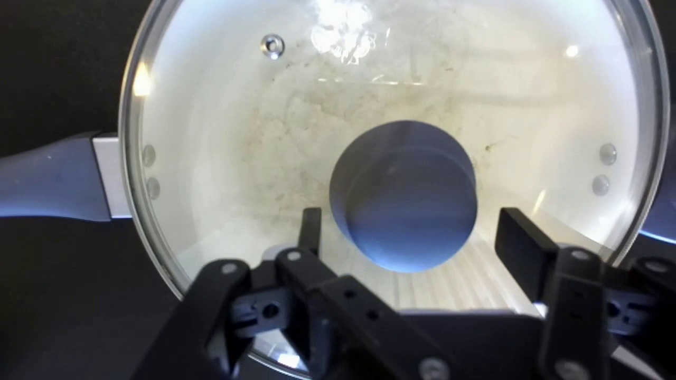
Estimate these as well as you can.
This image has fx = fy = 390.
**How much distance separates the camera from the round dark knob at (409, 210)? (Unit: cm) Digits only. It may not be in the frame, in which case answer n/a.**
15.8

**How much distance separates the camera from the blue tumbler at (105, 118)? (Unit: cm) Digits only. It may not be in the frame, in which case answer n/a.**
n/a

